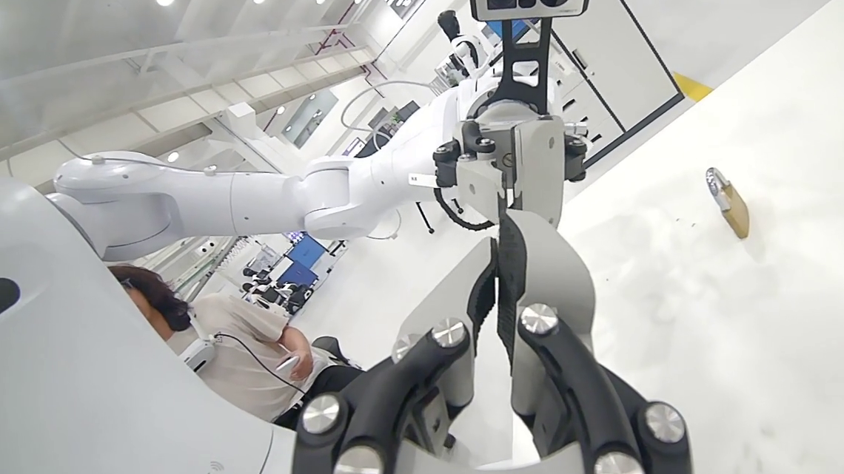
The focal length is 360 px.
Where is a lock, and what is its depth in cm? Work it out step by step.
Position in the image: (727, 204)
Opposite edges: (707, 169), (749, 231)
Apparent size = √((749 − 707)² + (231 − 169)²) = 75 px
True size ≈ 6.4 cm
Depth = focal length × true size ÷ apparent size = 360 × 6.4 ÷ 75 = 30.7 cm
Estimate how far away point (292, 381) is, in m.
0.930
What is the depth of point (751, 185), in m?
0.328
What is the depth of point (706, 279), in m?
0.299
